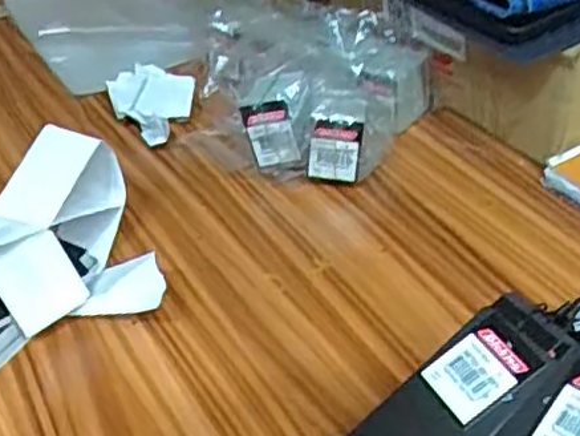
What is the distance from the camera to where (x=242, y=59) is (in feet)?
2.171

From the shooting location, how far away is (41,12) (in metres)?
0.867

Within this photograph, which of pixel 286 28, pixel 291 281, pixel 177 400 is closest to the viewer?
pixel 177 400

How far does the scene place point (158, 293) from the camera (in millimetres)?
484

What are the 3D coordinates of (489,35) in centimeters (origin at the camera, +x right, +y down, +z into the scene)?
(14.0, -12.8, 57.2)

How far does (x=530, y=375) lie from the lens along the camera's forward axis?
15.16 inches

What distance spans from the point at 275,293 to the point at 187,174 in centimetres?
15.8

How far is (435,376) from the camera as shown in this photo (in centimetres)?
40.1

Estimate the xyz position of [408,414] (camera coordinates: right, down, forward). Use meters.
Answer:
(0.058, 0.096, 0.397)

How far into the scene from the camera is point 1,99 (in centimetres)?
72.4

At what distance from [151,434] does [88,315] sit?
3.99 inches

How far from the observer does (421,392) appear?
0.400m

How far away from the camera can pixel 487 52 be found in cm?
58.8

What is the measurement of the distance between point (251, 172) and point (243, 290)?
0.120 metres

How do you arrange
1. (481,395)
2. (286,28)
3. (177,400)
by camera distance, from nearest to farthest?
(481,395)
(177,400)
(286,28)

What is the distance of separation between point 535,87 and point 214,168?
246mm

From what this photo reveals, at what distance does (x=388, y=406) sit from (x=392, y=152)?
280mm

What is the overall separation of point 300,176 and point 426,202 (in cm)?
9.5

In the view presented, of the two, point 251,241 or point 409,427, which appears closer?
point 409,427

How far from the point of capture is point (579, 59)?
54.4 cm

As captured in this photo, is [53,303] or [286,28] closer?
[53,303]

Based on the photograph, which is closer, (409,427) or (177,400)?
(409,427)

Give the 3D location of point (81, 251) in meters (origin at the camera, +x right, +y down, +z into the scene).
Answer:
(-0.140, 0.023, 0.536)
